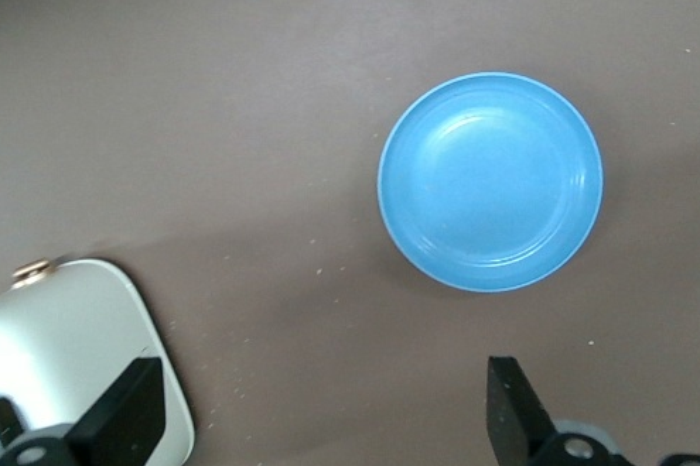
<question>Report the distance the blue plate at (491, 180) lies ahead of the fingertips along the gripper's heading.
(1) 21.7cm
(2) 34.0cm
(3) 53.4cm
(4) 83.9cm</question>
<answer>2</answer>
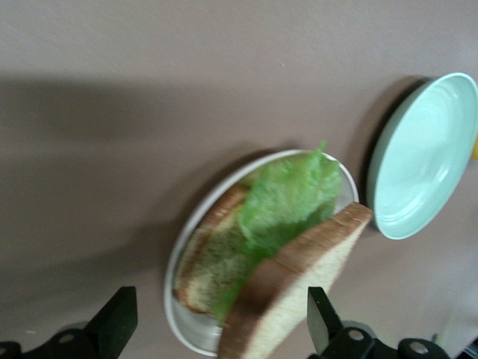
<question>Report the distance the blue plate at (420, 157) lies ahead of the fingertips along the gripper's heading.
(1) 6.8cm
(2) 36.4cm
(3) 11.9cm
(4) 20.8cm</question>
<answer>4</answer>
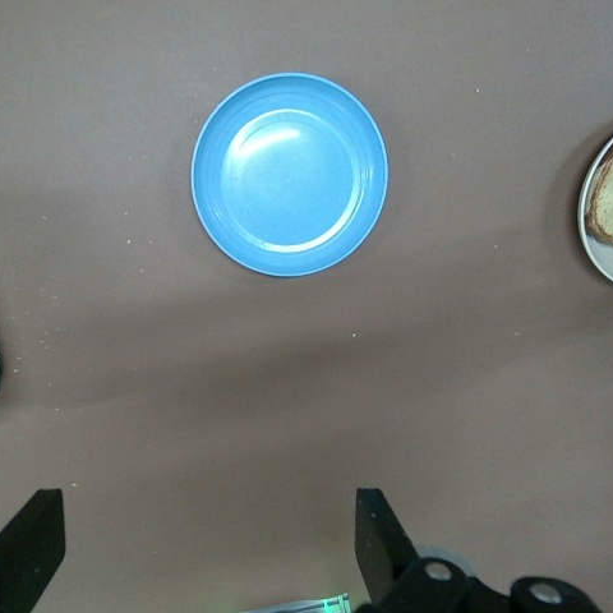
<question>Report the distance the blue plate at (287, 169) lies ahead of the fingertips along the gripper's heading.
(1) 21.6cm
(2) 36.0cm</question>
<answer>2</answer>
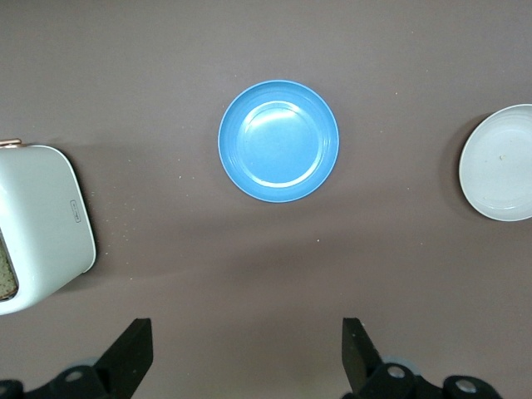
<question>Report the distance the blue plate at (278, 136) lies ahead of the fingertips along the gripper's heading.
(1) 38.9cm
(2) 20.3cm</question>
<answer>1</answer>
